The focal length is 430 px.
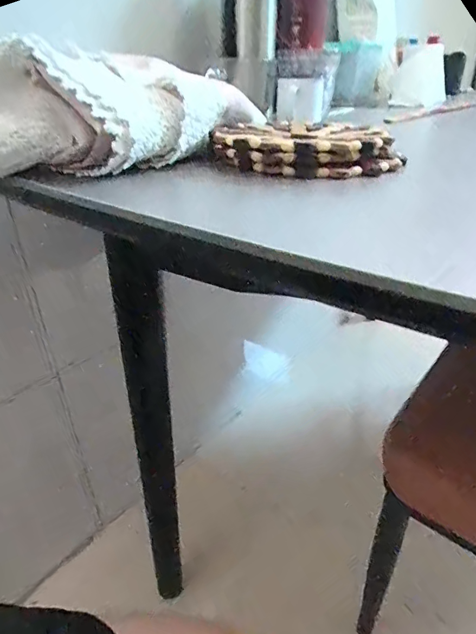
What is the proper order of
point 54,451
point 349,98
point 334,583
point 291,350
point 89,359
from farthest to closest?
point 291,350, point 349,98, point 334,583, point 54,451, point 89,359

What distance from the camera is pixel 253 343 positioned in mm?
1300

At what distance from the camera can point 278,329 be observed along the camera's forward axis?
132.3 cm

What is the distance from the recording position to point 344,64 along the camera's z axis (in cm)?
84.8

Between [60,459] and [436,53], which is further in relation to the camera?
[436,53]

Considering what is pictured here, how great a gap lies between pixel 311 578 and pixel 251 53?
34.92 inches

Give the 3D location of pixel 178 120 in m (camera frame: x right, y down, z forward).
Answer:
(-0.049, -0.161, 0.351)

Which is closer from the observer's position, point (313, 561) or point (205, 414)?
point (313, 561)

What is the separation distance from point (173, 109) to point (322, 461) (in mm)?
698

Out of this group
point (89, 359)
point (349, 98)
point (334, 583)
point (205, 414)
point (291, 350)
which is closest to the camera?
point (89, 359)

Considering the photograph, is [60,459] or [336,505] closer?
[60,459]

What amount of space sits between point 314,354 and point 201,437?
0.511 m

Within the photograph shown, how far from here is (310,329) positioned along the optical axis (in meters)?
1.457

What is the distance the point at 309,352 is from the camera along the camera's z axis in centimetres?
147.1

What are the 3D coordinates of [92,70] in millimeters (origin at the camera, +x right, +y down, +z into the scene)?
(-120, -204, 354)

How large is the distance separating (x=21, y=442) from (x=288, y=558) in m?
0.511

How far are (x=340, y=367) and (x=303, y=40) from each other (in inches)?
43.75

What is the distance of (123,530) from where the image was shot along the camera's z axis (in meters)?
0.649

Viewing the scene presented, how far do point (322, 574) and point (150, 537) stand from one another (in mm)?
333

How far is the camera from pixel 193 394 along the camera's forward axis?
132.1 cm

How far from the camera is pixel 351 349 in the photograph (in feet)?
5.107

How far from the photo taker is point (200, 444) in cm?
119.6

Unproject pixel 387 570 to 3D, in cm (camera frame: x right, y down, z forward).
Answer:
(21.5, 36.5, 61.9)
